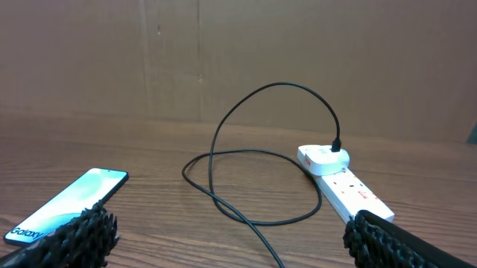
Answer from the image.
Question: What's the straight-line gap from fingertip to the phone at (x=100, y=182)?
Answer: I estimate 37.4cm.

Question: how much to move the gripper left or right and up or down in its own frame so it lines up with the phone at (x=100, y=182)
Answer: Go 22.4cm to the left and 16.6cm down.

